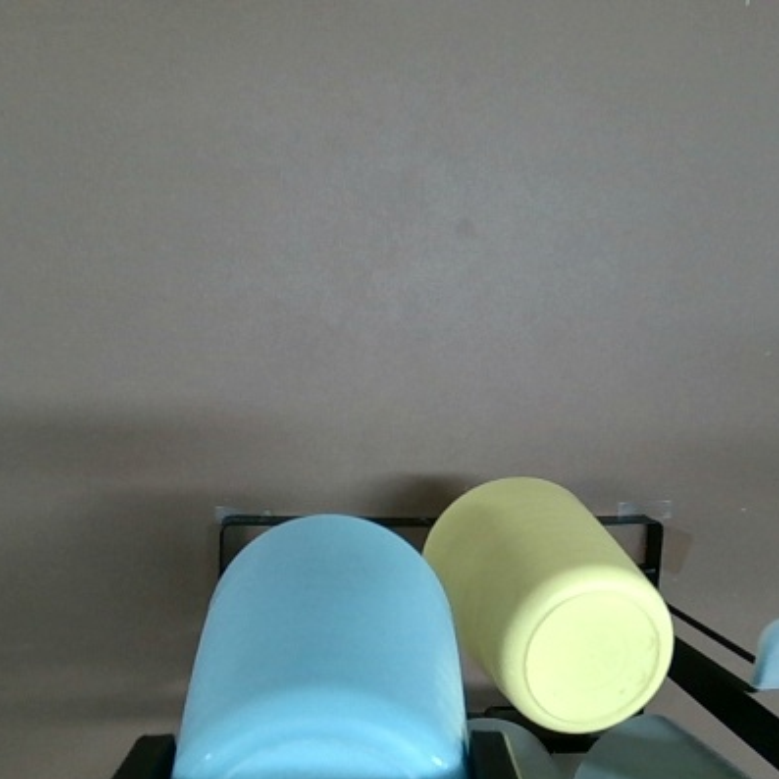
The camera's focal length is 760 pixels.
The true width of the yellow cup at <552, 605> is 6.1 centimetres.
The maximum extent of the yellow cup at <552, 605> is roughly 10.1 centimetres.
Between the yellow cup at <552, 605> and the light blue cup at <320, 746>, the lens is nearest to the light blue cup.
